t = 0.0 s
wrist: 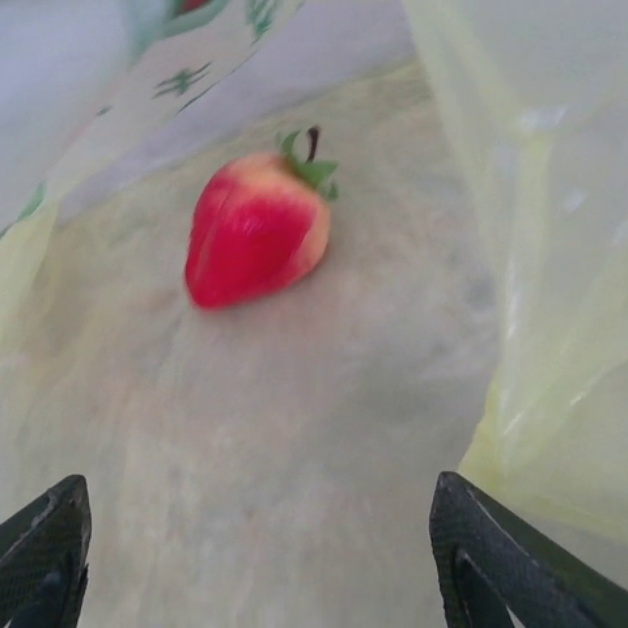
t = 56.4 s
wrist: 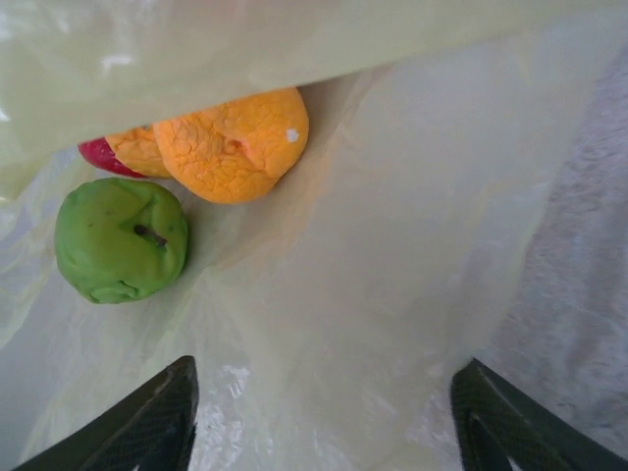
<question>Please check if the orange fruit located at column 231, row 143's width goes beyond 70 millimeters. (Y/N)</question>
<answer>N</answer>
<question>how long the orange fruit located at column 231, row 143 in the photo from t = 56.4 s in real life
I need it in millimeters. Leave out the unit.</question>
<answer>61</answer>
